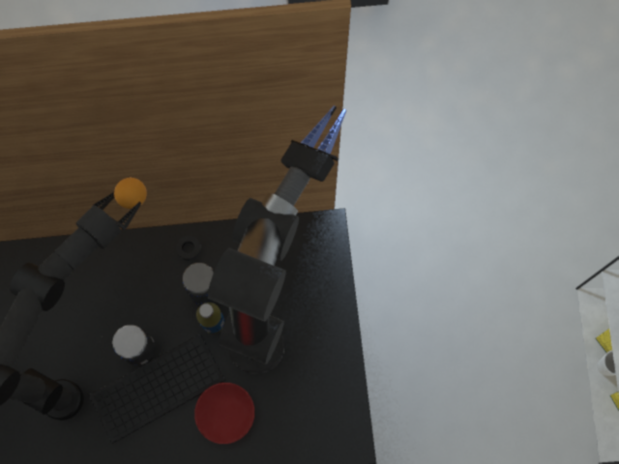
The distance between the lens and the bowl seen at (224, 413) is 1.85m.
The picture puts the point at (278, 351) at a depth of 1.86m.
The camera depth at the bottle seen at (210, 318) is 1.80m.
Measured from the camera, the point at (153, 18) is 1.51m away.
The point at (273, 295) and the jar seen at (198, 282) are 0.43m apart.
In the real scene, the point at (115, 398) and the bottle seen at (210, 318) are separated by 0.31m, point to point.
